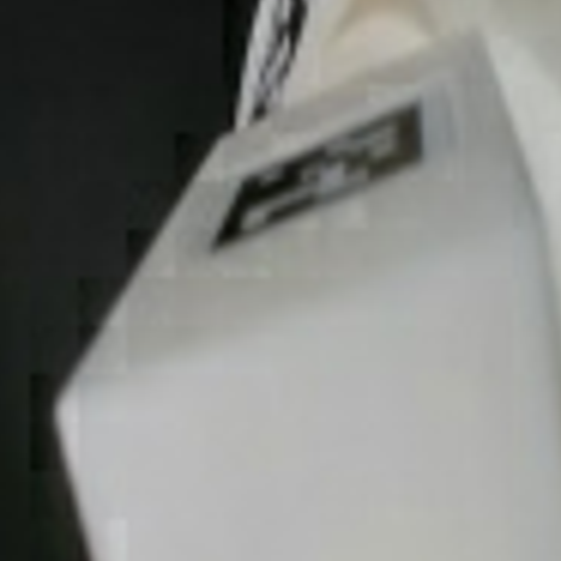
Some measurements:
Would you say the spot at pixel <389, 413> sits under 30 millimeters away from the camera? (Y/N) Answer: N.
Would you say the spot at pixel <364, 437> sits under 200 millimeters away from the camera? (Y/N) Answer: Y.
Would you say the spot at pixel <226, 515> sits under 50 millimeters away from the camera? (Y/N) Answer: N.
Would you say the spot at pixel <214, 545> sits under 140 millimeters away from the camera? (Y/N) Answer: Y.
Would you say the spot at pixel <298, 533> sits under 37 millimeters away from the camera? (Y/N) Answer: N.
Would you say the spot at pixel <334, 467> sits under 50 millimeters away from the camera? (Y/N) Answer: N.
